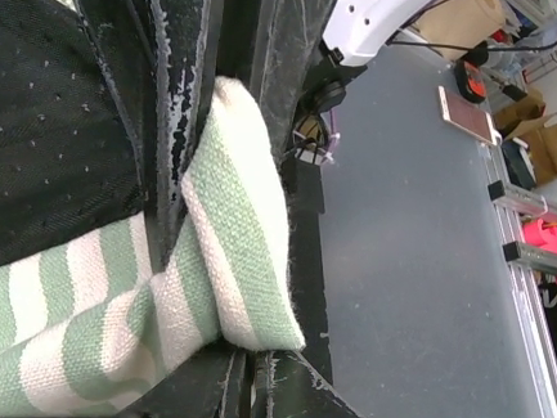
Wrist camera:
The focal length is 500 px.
the spot at pixel (525, 338) z distance from camera (millimeters):
753
the spot at pixel (403, 202)-the spot at pixel (407, 53) closer to camera:
spot at pixel (403, 202)
the spot at pixel (409, 147) z distance from camera (millimeters):
764
the spot at pixel (542, 323) distance from lens (millimeters):
801
